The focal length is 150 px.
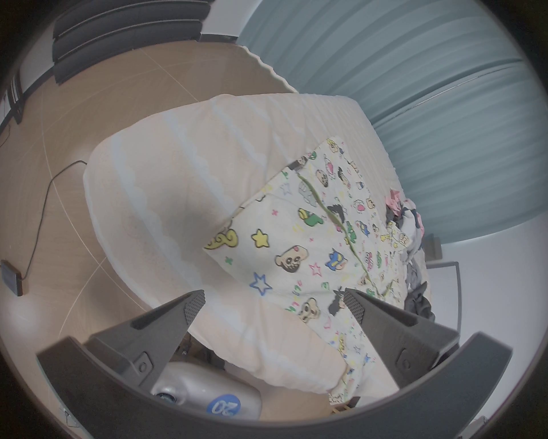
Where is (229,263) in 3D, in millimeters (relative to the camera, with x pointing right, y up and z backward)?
(-46, -46, -148)

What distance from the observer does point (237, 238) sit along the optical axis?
159 mm

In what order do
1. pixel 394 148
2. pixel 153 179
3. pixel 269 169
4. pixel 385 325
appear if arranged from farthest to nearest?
pixel 394 148
pixel 269 169
pixel 153 179
pixel 385 325

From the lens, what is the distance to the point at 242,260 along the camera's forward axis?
155mm

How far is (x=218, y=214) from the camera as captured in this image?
6.14 inches

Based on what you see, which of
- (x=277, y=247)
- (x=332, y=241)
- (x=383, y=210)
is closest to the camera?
(x=277, y=247)

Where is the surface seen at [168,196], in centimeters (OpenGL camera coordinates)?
(-10.7, 2.4, -13.0)

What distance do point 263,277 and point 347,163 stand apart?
390 millimetres

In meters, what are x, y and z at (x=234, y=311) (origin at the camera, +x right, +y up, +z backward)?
(-0.041, -0.096, -0.137)

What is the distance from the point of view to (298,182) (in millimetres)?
230

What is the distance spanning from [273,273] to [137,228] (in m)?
0.155

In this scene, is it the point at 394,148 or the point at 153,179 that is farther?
the point at 394,148

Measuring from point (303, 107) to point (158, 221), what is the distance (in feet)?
1.413

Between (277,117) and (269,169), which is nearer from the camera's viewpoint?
(269,169)

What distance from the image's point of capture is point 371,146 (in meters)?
0.669

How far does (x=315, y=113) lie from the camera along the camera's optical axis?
1.226 ft

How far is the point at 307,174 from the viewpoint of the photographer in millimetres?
242

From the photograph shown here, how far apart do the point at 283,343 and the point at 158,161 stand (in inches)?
10.43

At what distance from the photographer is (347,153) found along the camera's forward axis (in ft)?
1.342

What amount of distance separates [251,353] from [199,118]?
313mm

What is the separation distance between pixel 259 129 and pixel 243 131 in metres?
0.035

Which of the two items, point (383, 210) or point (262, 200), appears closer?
point (262, 200)

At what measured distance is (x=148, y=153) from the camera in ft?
0.409
